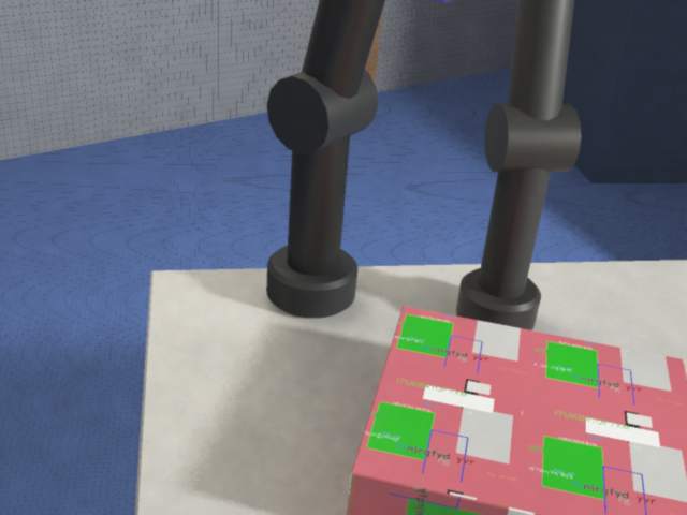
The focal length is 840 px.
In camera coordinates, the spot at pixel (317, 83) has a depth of 62 cm.
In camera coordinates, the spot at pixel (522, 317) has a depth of 70 cm.
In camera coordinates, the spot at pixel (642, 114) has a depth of 262 cm.
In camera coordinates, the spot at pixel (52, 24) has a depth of 246 cm.
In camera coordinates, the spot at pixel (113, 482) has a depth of 148 cm.
